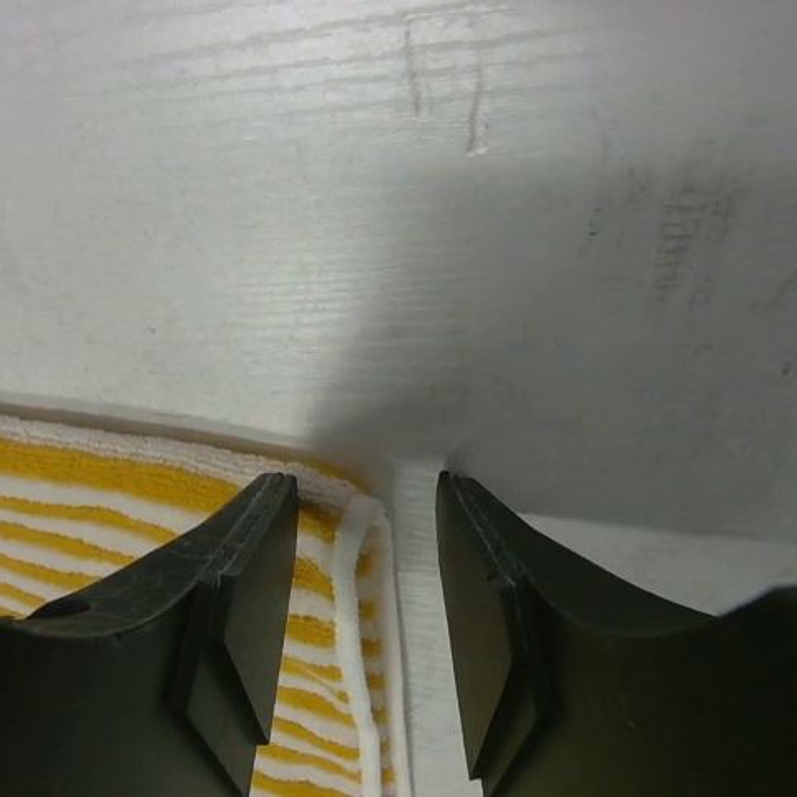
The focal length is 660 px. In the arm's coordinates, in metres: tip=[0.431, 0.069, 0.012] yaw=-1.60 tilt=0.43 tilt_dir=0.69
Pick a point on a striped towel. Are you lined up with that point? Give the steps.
Striped towel: pixel (2, 513)
Spot straight below the gripper: (359, 466)
Offset right in the image ≈ -0.107 m
Offset up in the image ≈ -0.035 m
Image right, in the arm's axes = (cos(yaw), sin(yaw)) = (cos(-1.60), sin(-1.60)) = (-0.029, -1.000)
Image up, in the arm's axes = (-sin(yaw), cos(yaw)) = (1.000, -0.029)
Move = offset right × image right + offset up × image up = -0.107 × (-0.029, -1.000) + (-0.035) × (1.000, -0.029) = (-0.032, 0.108) m
Goal = tip + move = (0.431, 0.069) + (-0.032, 0.108) = (0.399, 0.177) m
Length of the move = √((-0.032)² + 0.108²) = 0.113 m
Lined up (within 0.02 m)? 0.113 ≥ 0.02, so no
